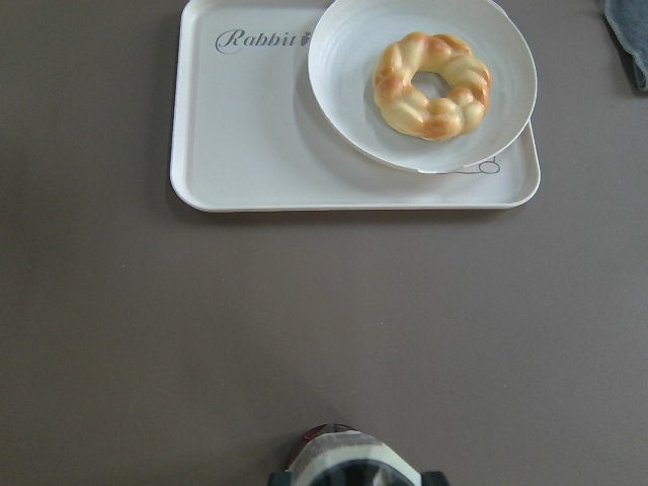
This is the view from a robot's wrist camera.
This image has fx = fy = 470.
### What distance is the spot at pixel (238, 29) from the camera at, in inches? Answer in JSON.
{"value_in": 17.3}

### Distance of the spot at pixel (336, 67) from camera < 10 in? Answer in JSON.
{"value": false}

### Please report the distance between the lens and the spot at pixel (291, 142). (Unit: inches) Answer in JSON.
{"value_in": 16.0}

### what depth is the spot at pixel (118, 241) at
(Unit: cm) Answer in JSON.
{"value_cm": 37.3}

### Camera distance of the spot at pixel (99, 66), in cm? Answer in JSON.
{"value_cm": 42.0}

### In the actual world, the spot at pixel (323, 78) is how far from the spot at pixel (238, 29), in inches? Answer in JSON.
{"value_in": 3.9}

